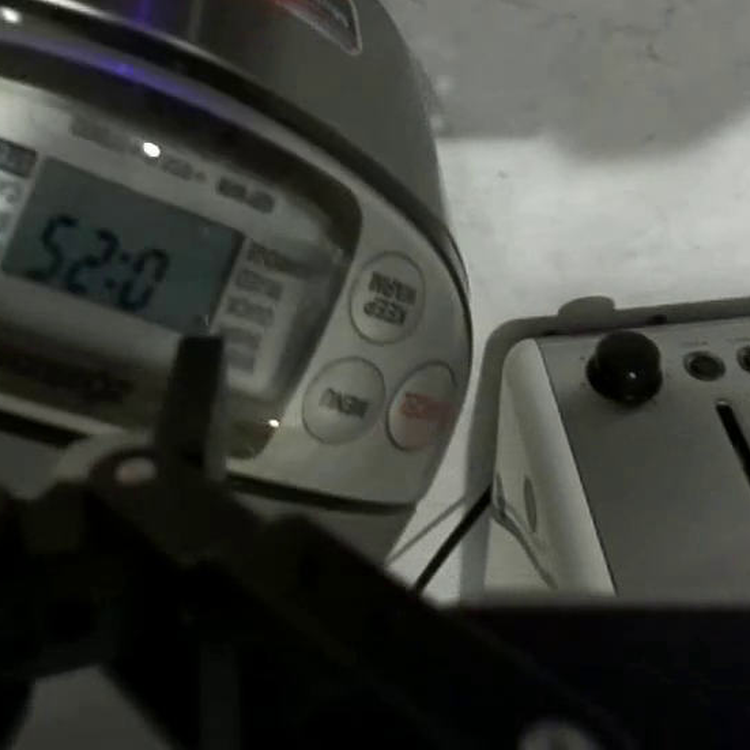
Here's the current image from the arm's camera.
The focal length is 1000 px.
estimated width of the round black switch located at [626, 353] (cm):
3.0
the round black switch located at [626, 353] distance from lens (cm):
40.6
